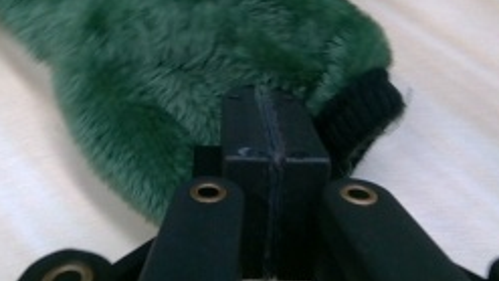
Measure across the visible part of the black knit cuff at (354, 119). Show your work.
Real size ≈ 1.1 cm
Opposite edges: (332, 99), (376, 138)
Apparent size = √((376 - 332)² + (138 - 99)²) = 59 px
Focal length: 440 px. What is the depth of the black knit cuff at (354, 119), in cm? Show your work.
Depth = focal length · real size / apparent size = 440 · 1.1 / 59 = 8.2 cm
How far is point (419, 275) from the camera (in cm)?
5.3
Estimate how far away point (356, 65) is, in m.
0.091
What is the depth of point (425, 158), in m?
0.115
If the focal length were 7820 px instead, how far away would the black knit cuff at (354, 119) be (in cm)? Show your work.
Depth = focal length · real size / apparent size = 7820 · 1.1 / 59 = 145.8 cm
